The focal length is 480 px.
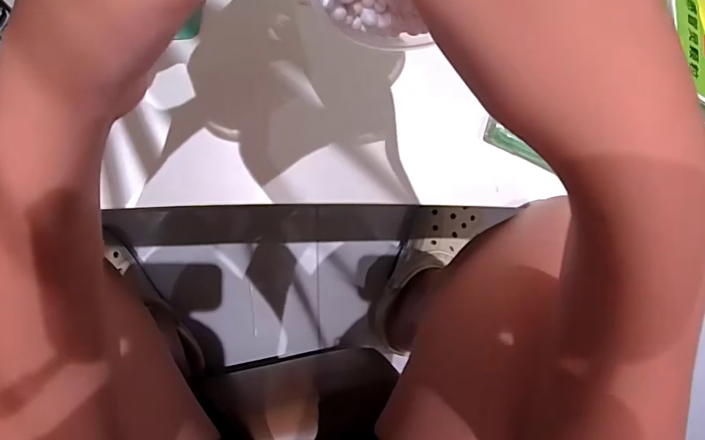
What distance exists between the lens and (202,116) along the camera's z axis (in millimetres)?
260

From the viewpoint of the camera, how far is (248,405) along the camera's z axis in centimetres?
44.7

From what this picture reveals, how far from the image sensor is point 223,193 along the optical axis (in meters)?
0.262

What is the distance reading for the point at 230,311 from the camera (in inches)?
24.53

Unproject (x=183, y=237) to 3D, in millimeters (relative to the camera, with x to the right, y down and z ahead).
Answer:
(-357, 31, 962)

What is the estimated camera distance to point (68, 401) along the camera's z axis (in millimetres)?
135

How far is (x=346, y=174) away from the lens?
27.4 centimetres

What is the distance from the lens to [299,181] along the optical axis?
0.269 metres

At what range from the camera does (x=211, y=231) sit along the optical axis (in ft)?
3.253

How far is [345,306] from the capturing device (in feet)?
2.155

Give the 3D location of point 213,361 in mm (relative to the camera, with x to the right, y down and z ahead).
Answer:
(-190, 188, 603)

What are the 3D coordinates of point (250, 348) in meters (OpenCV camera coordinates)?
(-0.143, 0.174, 0.628)
